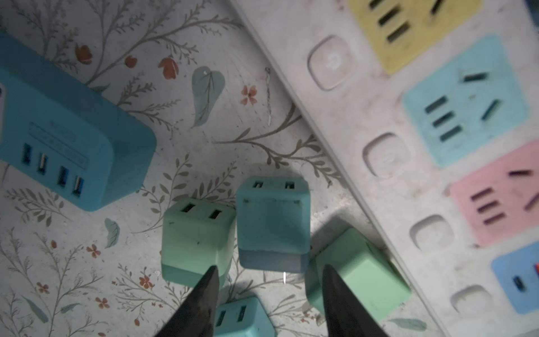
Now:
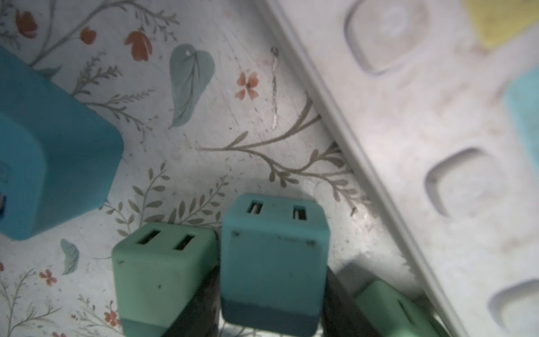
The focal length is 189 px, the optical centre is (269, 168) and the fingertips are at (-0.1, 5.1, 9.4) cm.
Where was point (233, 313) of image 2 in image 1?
[247, 259]
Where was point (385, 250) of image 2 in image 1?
[354, 212]
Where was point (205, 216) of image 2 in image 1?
[219, 193]
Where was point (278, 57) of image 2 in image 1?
[270, 74]
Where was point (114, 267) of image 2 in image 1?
[164, 228]
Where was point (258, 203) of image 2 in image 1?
[260, 182]
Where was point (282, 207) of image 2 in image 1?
[277, 183]
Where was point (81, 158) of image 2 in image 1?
[131, 151]
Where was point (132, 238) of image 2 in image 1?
[176, 208]
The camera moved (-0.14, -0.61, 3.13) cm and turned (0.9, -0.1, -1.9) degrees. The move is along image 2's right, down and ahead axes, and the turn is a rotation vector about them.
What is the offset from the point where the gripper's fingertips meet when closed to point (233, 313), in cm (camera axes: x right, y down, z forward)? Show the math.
Match in image 1: (247, 259)
Lens distortion: small
Without the rotation = (247, 259) rotated by (-0.9, 0.1, 1.9) degrees = (244, 262)
Parallax in y = 262 - 313 = -51 px
Pixels from centre = 262 - 168 = 94 px
Depth = (focal length * move down - pixels from centre * move ahead) / parallax = (189 * (-0.61) - 94 * 3.13) / (-51) = (-115.29 - 294.22) / (-51) = -409.51 / (-51) = 8.0 cm
Right of the camera ≈ -1.6 cm
Down from the camera ≈ 5.7 cm
Offset = (right, down, depth) - fingertips = (-1.6, 5.7, 8.0) - (-0.1, 5.1, 9.4) = (-1.5, 0.6, -1.4) cm
If I closed now, would that point be between the fingertips? yes
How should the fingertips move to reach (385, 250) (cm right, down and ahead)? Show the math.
Match in image 1: (354, 212)
Lens distortion: small
Without the rotation = (354, 212) rotated by (-0.9, 0.1, 1.9) degrees = (353, 218)
Parallax in x = 353 - 385 = -32 px
Pixels from centre = 353 - 269 = 84 px
Depth = (focal length * move right - pixels from centre * move ahead) / parallax = (189 * (-0.14) - 84 * 3.13) / (-32) = (-26.46 - 262.92) / (-32) = -289.38 / (-32) = 9.0 cm
Right of the camera ≈ 5.5 cm
Down from the camera ≈ 3.7 cm
Offset = (right, down, depth) - fingertips = (5.5, 3.7, 9.0) - (-0.1, 5.1, 9.4) = (5.6, -1.4, -0.4) cm
If I closed now, would that point be between the fingertips? no
